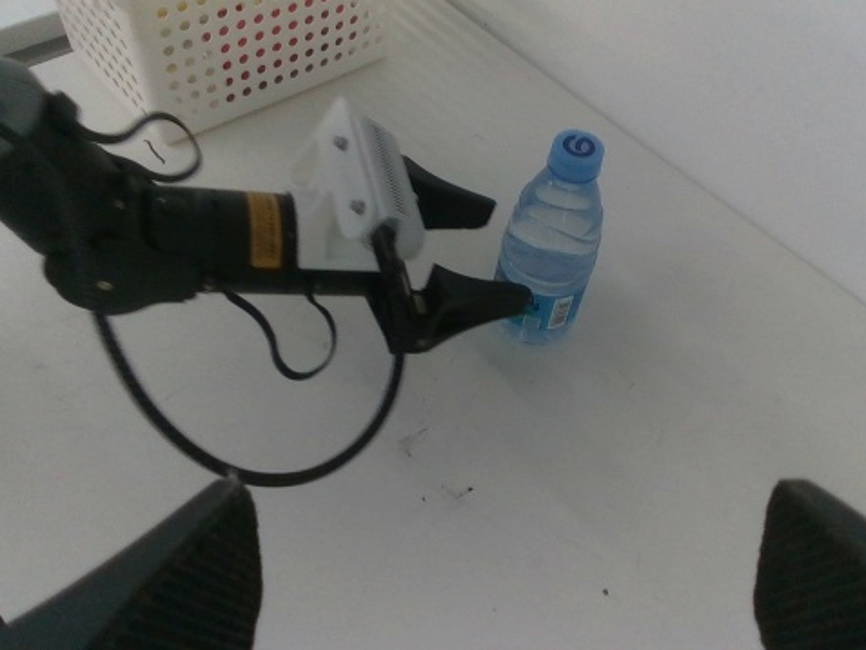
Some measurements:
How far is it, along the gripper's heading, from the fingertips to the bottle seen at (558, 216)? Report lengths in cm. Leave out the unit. 39.0
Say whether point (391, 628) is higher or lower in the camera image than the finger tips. lower
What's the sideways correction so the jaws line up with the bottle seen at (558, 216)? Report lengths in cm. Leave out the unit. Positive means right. +4.9
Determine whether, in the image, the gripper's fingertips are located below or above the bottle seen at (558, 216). below
